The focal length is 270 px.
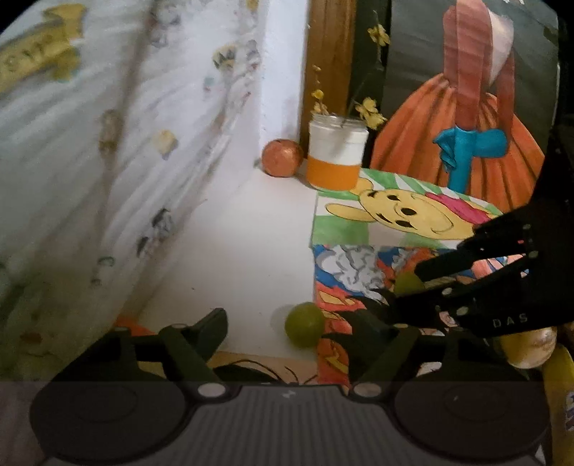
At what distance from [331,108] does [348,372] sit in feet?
1.351

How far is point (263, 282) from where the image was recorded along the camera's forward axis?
0.213 meters

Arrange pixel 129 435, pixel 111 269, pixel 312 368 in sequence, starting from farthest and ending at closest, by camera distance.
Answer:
1. pixel 312 368
2. pixel 111 269
3. pixel 129 435

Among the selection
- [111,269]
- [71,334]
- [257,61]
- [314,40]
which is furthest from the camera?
[314,40]

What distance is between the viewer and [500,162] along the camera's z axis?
582 mm

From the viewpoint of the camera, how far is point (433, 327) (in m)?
0.180

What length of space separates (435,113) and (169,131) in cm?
68.0

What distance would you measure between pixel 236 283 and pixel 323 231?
0.119 metres

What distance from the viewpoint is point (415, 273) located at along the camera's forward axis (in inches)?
8.10

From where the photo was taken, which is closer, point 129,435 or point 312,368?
point 129,435

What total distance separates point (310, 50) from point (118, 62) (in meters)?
0.392

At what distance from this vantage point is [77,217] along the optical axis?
0.080 meters

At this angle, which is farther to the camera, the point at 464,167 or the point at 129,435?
the point at 464,167

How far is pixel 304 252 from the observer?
0.825 feet

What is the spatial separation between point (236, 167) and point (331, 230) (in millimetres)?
159

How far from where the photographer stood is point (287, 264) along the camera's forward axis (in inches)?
9.25

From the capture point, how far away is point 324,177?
37.1cm

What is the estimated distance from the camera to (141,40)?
0.286ft

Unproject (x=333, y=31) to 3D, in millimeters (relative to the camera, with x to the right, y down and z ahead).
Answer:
(75, -361, 330)

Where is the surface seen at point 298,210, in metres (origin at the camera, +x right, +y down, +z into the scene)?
(0.012, -0.045, 0.326)

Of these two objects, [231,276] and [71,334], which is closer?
[71,334]

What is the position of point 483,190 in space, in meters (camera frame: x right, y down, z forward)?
(0.598, -0.174, 0.643)

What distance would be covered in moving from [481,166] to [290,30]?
63.4 cm
